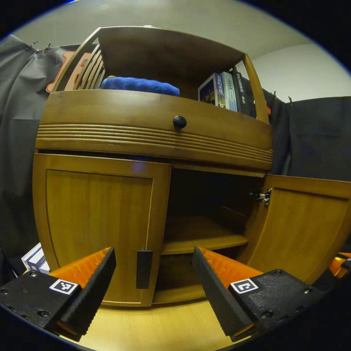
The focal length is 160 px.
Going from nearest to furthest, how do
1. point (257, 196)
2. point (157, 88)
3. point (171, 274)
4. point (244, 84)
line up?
point (157, 88) → point (257, 196) → point (244, 84) → point (171, 274)

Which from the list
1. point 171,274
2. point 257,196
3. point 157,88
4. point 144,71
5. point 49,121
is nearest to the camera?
point 49,121

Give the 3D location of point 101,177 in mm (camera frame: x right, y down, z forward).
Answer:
(-126, 4, 244)

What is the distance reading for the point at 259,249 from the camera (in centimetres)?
31.2

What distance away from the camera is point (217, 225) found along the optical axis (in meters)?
0.476

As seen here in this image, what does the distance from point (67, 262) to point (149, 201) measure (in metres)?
0.257

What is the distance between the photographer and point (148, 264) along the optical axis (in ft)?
0.877

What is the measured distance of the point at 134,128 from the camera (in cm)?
24.6

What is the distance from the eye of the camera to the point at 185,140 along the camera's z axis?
269mm

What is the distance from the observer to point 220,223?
19.36 inches

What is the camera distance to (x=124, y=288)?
28.2 cm

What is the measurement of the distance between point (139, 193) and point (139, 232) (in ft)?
0.285

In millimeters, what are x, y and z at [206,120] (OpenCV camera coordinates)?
(63, -119, 280)

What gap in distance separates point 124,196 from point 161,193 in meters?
0.067

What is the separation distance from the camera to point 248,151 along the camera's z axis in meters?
0.308

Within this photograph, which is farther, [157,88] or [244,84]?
[244,84]

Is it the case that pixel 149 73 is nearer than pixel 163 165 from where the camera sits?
No

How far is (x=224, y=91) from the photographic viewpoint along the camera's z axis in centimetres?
41.4

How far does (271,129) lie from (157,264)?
459mm

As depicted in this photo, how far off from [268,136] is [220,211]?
12.86 inches

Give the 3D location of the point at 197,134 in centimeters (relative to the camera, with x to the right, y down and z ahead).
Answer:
(4.2, -8.5, 27.5)

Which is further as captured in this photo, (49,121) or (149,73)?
(149,73)

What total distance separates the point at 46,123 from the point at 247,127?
0.412 metres
